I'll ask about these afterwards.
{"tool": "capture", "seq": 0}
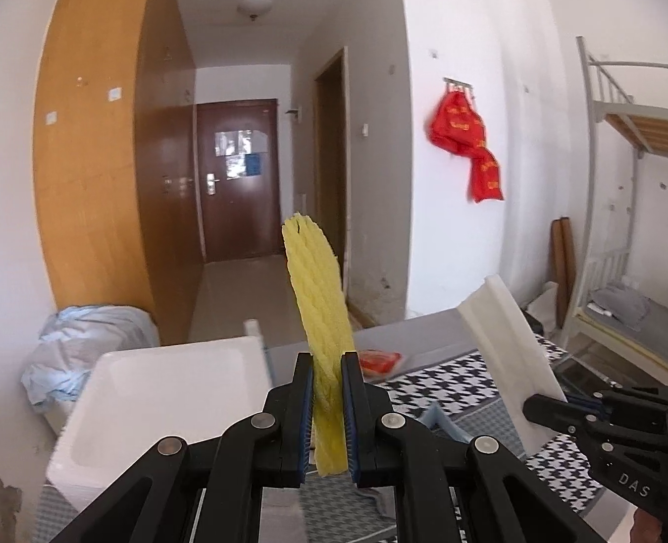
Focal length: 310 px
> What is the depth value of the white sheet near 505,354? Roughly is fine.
Depth: 17 centimetres.
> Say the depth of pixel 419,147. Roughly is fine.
Maybe 135 centimetres.
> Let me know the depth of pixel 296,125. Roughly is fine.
I'd estimate 325 centimetres.
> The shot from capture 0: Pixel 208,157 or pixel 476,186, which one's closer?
The nearer one is pixel 476,186.
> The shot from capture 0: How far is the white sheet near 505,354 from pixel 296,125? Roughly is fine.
359 centimetres
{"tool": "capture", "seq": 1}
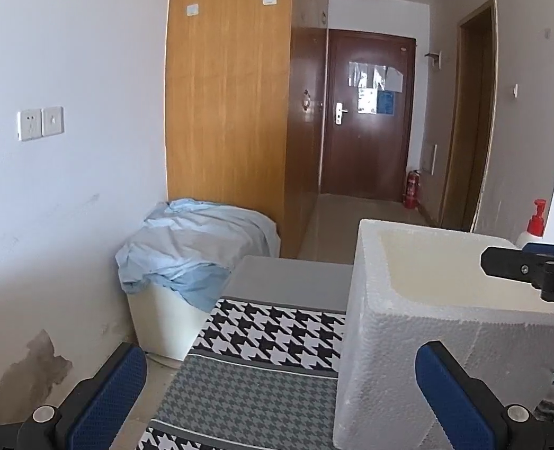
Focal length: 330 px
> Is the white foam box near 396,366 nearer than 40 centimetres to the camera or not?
yes
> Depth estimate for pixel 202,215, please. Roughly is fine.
That's 143 centimetres.
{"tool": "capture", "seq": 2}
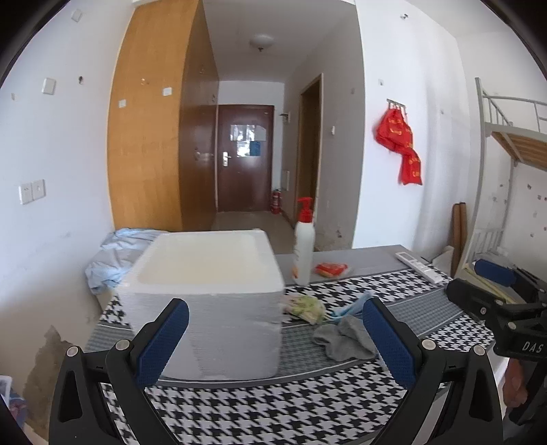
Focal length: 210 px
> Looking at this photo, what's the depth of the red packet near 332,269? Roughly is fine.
Somewhere near 51 centimetres.
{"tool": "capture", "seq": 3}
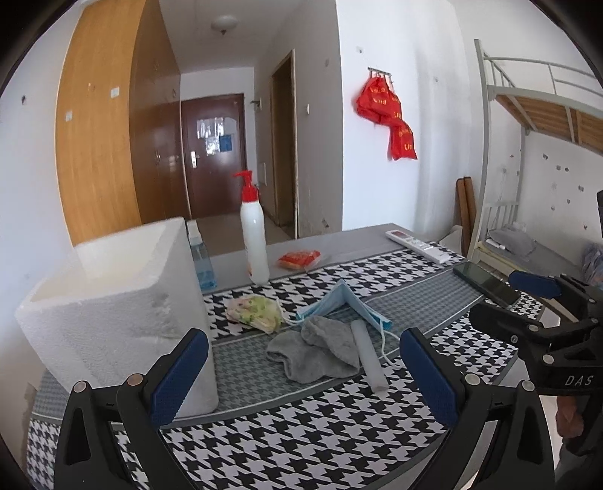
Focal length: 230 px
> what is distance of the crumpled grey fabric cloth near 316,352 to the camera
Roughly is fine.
Estimated at 27 centimetres.
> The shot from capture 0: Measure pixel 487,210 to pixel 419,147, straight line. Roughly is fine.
59 centimetres
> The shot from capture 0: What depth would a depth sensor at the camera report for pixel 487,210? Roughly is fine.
Close to 160 centimetres.
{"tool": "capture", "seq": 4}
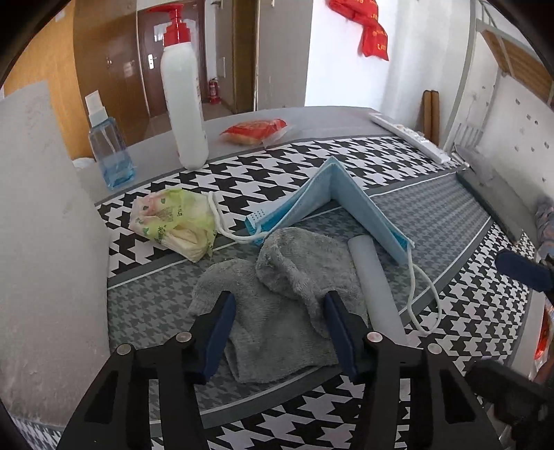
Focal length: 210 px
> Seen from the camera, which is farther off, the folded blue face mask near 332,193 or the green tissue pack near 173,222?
The folded blue face mask is the more distant one.
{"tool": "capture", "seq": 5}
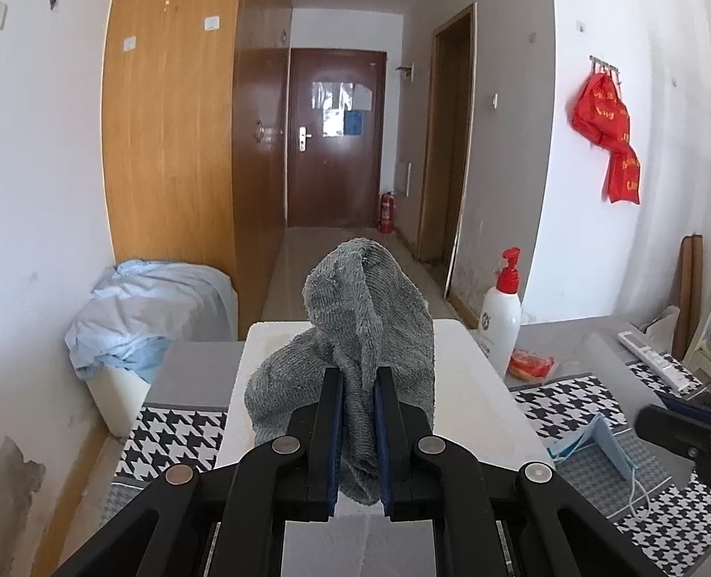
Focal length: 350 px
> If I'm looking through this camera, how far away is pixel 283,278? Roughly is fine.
The camera is 258 centimetres from pixel 283,278.
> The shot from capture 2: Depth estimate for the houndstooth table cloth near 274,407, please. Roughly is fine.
The depth is 21 centimetres.
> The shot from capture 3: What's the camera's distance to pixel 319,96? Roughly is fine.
137 centimetres, roughly.
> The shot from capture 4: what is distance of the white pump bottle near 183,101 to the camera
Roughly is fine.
About 16 centimetres.
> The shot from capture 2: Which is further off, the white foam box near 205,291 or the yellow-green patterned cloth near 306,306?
I'd go with the yellow-green patterned cloth.
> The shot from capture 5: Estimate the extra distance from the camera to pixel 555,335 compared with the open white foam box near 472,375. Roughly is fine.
That's about 34 centimetres.
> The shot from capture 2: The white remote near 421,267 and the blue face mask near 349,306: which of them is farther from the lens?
The white remote lies farther out.
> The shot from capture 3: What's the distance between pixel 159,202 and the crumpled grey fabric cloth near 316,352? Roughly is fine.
It's about 188 centimetres.
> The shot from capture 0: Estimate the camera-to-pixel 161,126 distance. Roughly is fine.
Maybe 149 centimetres.
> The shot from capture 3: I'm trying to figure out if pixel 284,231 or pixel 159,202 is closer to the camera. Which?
Pretty sure it's pixel 159,202.
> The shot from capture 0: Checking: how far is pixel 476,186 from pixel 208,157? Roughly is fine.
Close to 308 centimetres.
